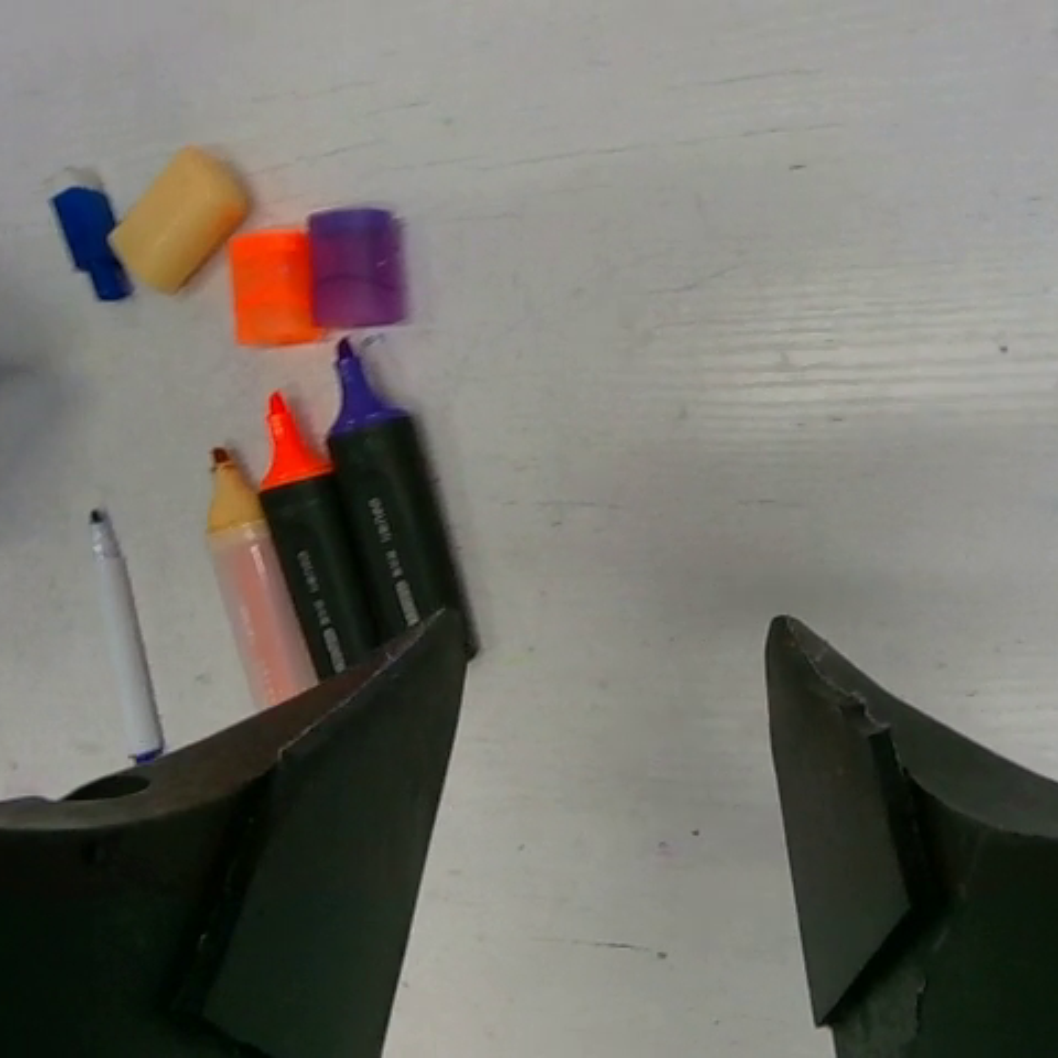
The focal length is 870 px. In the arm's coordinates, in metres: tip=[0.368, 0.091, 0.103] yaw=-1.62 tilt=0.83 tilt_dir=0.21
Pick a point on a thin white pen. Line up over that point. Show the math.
Thin white pen: pixel (115, 596)
Spot straight below the gripper: (715, 571)
Offset right in the picture ≈ -0.207 m
Offset up in the picture ≈ -0.018 m
Picture right, in the arm's axes = (cos(yaw), sin(yaw)) = (cos(-1.62), sin(-1.62)) = (-0.049, -0.999)
Picture up, in the arm's axes = (-sin(yaw), cos(yaw)) = (0.999, -0.049)
Move = offset right × picture right + offset up × picture up = -0.207 × (-0.049, -0.999) + (-0.018) × (0.999, -0.049) = (-0.008, 0.208) m
Goal = tip + move = (0.368, 0.091) + (-0.008, 0.208) = (0.360, 0.299) m
Distance to move = √((-0.008)² + 0.208²) = 0.208 m
Lined up before moving (within 0.02 m)? 0.208 ≥ 0.02, so no
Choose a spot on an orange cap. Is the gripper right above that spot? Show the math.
Orange cap: pixel (274, 287)
Spot straight below the gripper: (715, 571)
Offset right in the picture ≈ -0.127 m
Offset up in the picture ≈ 0.079 m
Picture right, in the arm's axes = (cos(yaw), sin(yaw)) = (cos(-1.62), sin(-1.62)) = (-0.049, -0.999)
Picture up, in the arm's axes = (-sin(yaw), cos(yaw)) = (0.999, -0.049)
Move = offset right × picture right + offset up × picture up = -0.127 × (-0.049, -0.999) + 0.079 × (0.999, -0.049) = (0.085, 0.123) m
Goal = tip + move = (0.368, 0.091) + (0.085, 0.123) = (0.453, 0.214) m
Distance to move = √(0.085² + 0.123²) = 0.150 m
Lined up (within 0.02 m)? 0.150 ≥ 0.02, so no
